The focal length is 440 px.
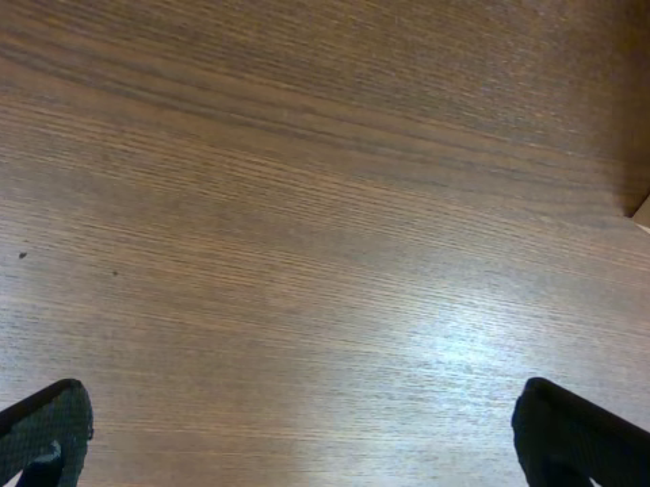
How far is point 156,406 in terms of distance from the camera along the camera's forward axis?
0.243 metres

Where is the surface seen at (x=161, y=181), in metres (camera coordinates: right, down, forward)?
(-0.075, -0.028, 0.199)

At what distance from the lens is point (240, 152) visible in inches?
7.94

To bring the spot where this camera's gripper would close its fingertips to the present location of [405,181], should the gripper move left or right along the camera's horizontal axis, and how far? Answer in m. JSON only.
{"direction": "right", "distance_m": 0.045}

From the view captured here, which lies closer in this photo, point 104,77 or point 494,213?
point 104,77

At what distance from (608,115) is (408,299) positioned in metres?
0.143

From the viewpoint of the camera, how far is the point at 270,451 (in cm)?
27.2

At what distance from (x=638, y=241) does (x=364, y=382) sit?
18.5 cm

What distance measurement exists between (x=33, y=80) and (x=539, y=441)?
21.2cm

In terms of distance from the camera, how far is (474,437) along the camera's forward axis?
303 millimetres

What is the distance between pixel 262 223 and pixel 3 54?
12.6 centimetres

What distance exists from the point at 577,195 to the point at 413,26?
0.436 ft

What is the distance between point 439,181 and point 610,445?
0.172 meters

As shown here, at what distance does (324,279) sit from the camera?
0.770 feet

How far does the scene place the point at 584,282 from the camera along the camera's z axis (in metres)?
0.271

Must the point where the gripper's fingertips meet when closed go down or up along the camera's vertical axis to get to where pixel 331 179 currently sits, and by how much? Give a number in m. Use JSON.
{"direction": "up", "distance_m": 0.065}

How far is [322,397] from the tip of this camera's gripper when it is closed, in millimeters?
179

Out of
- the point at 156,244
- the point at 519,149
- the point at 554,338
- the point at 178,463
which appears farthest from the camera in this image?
the point at 554,338

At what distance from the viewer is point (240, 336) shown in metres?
0.237

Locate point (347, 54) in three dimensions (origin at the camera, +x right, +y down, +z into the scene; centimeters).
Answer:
(1.0, -8.4, 19.6)

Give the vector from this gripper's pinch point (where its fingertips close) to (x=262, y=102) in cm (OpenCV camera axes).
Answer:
(-2.4, -9.7, 10.1)

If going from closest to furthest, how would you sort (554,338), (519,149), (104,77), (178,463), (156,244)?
(104,77) → (156,244) → (519,149) → (178,463) → (554,338)

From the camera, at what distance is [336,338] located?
250 mm

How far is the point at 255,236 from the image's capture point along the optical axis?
0.218m

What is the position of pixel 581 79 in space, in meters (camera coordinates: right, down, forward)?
(0.128, -0.082, 0.223)

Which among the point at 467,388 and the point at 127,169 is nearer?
the point at 127,169
